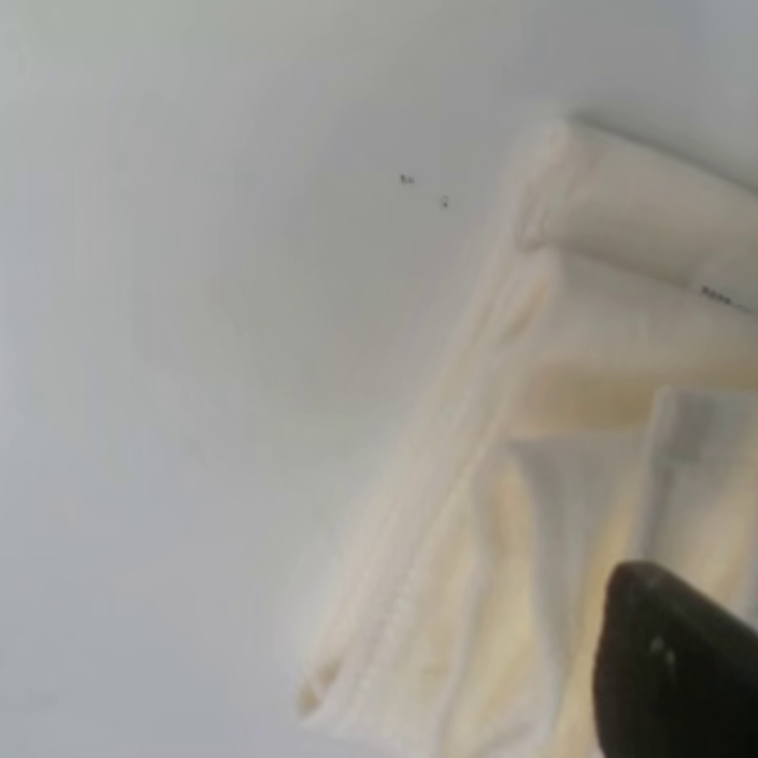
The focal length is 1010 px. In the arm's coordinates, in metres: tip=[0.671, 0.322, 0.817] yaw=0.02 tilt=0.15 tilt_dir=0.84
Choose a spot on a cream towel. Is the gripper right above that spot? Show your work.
Cream towel: pixel (562, 510)
Going straight down, the gripper lands at: (211, 397)
Gap right in the image ≈ 0.070 m
Gap up in the image ≈ -0.024 m
Image right, in the arm's axes = (cos(yaw), sin(yaw)) = (cos(0.02), sin(0.02)) = (1.000, 0.020)
Image up, in the arm's axes = (-sin(yaw), cos(yaw)) = (-0.020, 1.000)
Move = gap right × image right + gap up × image up = 0.070 × (1.000, 0.020) + (-0.024) × (-0.020, 1.000) = (0.070, -0.023) m
Target = tip + move = (0.671, 0.322) + (0.070, -0.023) = (0.741, 0.299) m
Distance to move = √(0.070² + (-0.023)²) = 0.074 m
Lined up (within 0.02 m)? 0.074 ≥ 0.02, so no
